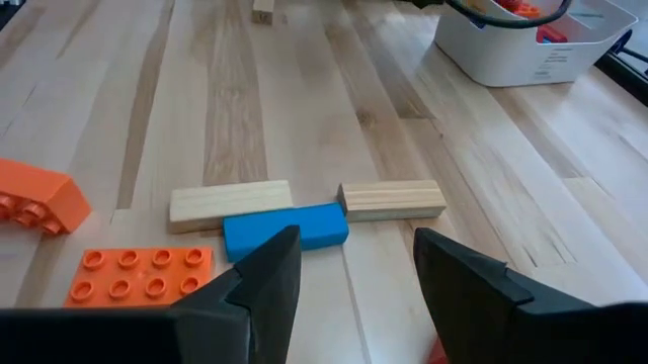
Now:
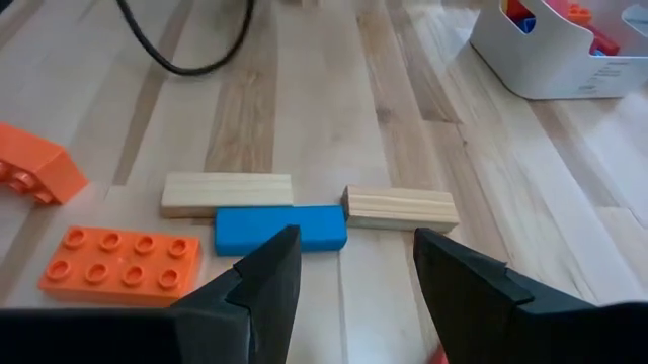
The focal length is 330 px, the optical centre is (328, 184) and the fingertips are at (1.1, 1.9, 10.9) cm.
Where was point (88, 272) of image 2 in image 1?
[111, 289]
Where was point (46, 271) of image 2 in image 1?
[70, 293]
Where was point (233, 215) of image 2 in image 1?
[239, 223]
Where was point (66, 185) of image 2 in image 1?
[72, 213]
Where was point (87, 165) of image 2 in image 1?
[89, 192]
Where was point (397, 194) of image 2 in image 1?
[387, 187]
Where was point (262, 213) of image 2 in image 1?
[266, 218]
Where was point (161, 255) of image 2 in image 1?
[179, 265]
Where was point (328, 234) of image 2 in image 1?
[330, 230]
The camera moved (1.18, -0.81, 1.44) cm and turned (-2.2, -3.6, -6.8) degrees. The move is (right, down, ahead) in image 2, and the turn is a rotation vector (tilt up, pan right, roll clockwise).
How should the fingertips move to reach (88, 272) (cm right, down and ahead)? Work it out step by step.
In image 1: (111, 289)
Lens distortion: small
Corrected for the turn = (111, 289) rotated by (2.2, 3.6, 6.8) degrees = (132, 248)
Shift in x = 132 - 88 = 44 px
Pixels from centre = 132 - 328 = -196 px
Depth = (focal length × move right - pixels from centre × move ahead) / shift = (330 × 1.18 - (-196) × 1.44) / 44 = (389.4 - (-282.24)) / 44 = 671.64 / 44 = 15.3 cm
Right of the camera ≈ -11.3 cm
Down from the camera ≈ 4.1 cm
Offset = (right, down, depth) - fingertips = (-11.3, 4.1, 15.3) - (1.1, 1.9, 10.9) = (-12.4, 2.2, 4.4) cm
Between the fingers? no
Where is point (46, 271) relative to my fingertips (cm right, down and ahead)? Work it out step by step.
In image 1: (70, 293)
Lens distortion: small
Corrected for the turn = (70, 293) rotated by (2.2, 3.6, 6.8) degrees = (95, 246)
Shift in x = 95 - 46 = 49 px
Pixels from centre = 95 - 328 = -233 px
Depth = (focal length × move right - pixels from centre × move ahead) / shift = (330 × 1.18 - (-233) × 1.44) / 49 = (389.4 - (-335.52)) / 49 = 724.92 / 49 = 14.8 cm
Right of the camera ≈ -12.9 cm
Down from the camera ≈ 4.0 cm
Offset = (right, down, depth) - fingertips = (-12.9, 4.0, 14.8) - (1.1, 1.9, 10.9) = (-14.0, 2.1, 3.9) cm
Between the fingers? no
